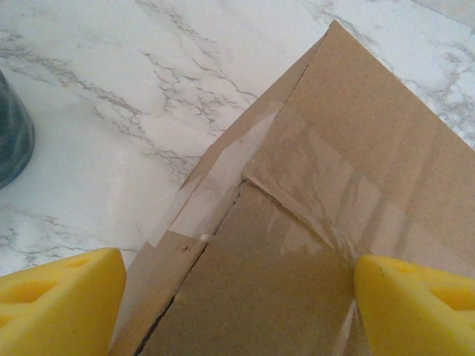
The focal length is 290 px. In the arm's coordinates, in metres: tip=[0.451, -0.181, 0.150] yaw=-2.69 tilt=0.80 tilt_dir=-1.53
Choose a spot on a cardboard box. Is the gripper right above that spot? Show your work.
Cardboard box: pixel (304, 185)
Where the gripper would land: (239, 267)
Gap right in the image ≈ 0.012 m
Gap up in the image ≈ 0.025 m
Image right, in the arm's axes = (cos(yaw), sin(yaw)) = (cos(-2.69), sin(-2.69)) = (-0.900, -0.436)
Image up, in the arm's axes = (-sin(yaw), cos(yaw)) = (0.436, -0.900)
Move = gap right × image right + gap up × image up = 0.012 × (-0.900, -0.436) + 0.025 × (0.436, -0.900) = (0.000, -0.028) m
Goal = tip + move = (0.451, -0.181) + (0.000, -0.028) = (0.451, -0.209) m
Distance to move = √(0.000² + (-0.028)²) = 0.028 m
Lined up (within 0.02 m)? 0.028 ≥ 0.02, so no
